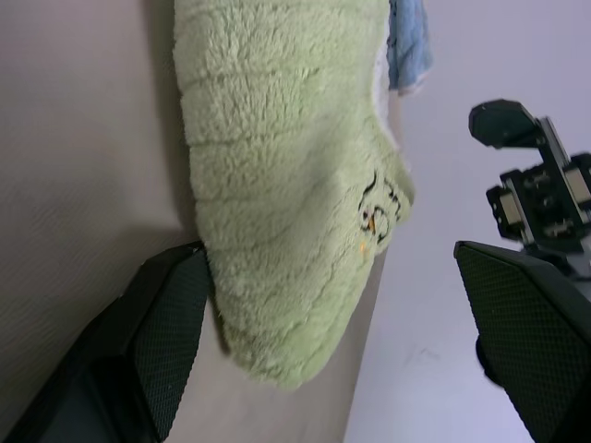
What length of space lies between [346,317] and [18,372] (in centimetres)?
9.5

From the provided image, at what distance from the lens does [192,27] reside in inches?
3.28

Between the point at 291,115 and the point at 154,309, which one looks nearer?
the point at 154,309

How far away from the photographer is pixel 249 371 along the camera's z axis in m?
0.106

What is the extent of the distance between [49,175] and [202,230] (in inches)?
1.39

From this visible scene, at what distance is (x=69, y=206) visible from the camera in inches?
2.92

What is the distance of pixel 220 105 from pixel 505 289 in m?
0.077

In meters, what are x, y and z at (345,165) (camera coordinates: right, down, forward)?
(0.017, -0.018, 0.122)

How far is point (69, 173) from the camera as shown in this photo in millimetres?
74

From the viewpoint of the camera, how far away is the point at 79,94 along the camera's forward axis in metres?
0.076

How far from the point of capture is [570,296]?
0.219ft

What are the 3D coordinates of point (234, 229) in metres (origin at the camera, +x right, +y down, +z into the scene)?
(-0.016, 0.002, 0.091)

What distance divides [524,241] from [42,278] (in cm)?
25.3

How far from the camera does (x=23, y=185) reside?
0.066 meters

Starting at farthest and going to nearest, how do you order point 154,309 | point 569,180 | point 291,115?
point 569,180
point 291,115
point 154,309

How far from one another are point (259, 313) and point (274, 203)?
0.098 feet

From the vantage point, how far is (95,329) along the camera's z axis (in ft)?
0.203

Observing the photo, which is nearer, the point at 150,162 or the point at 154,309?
the point at 154,309

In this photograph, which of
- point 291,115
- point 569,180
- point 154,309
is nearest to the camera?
point 154,309

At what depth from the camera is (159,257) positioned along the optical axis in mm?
79

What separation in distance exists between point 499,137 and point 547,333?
0.203 metres

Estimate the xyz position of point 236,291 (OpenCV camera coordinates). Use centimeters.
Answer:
(-1.5, 1.8, 9.5)
